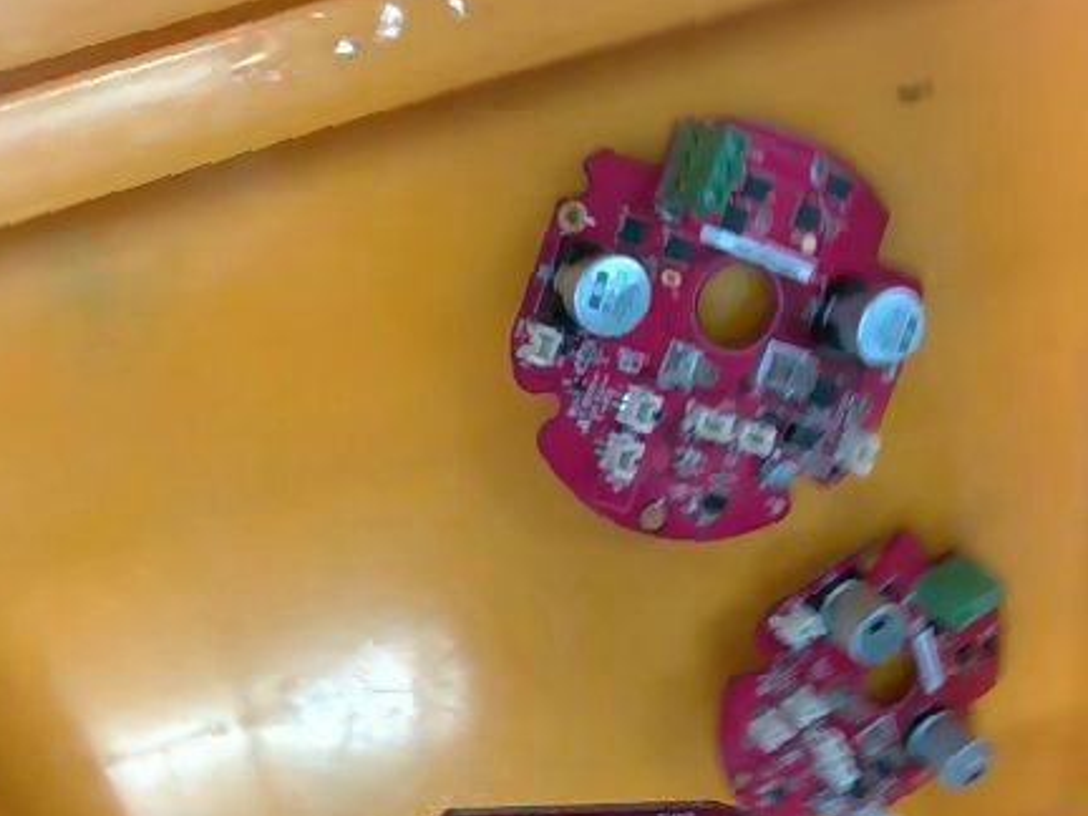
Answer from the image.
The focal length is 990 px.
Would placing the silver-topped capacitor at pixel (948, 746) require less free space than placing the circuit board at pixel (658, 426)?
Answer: Yes.
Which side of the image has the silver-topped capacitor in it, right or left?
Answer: Right.
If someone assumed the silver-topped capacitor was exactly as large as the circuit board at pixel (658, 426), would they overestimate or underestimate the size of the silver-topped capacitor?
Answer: Overestimate.
